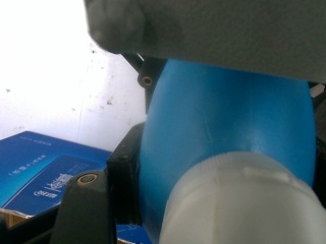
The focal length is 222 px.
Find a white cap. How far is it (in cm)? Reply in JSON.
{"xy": [248, 203], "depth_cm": 4.7}
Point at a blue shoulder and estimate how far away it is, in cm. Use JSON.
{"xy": [222, 116], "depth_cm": 6.6}
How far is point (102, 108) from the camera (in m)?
0.34
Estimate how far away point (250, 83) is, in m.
0.07
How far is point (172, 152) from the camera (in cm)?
6.9
